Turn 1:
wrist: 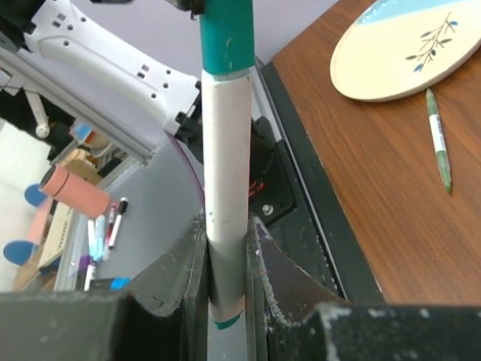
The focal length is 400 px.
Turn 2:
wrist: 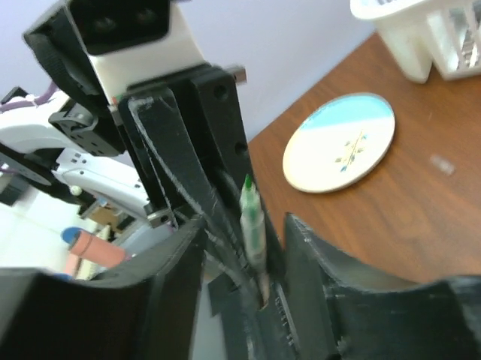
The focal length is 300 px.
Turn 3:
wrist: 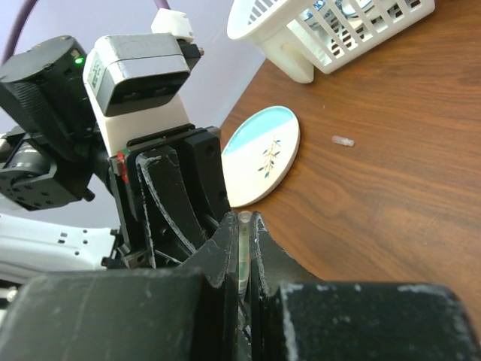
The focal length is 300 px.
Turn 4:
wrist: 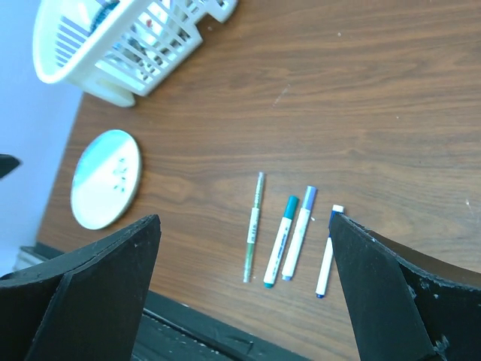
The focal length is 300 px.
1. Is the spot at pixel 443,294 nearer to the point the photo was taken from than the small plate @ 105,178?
Yep.
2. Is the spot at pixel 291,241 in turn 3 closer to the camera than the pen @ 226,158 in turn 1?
Nope.
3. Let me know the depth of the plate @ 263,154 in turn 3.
52.6 centimeters.
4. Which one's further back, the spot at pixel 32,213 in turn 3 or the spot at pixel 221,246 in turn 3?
The spot at pixel 32,213 in turn 3.
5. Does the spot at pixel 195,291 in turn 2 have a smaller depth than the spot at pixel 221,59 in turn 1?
Nope.
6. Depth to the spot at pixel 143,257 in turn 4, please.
12.5 centimeters.
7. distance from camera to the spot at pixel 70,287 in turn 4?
7.3 centimeters.
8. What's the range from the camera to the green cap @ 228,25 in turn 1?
8.8 centimeters.
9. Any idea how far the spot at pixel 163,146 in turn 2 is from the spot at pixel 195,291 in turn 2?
7.1 centimeters.
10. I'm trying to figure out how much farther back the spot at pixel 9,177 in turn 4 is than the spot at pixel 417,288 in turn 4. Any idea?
59.0 centimeters.
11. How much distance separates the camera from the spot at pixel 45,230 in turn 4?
69.1 centimeters.
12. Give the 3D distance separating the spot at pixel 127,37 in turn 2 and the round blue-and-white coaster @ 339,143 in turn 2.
43.0 centimeters.
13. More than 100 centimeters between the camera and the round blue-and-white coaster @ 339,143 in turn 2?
Nope.
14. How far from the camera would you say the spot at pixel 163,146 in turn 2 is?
14.7 centimeters.
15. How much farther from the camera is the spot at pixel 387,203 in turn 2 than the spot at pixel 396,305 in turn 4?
31.9 centimeters.
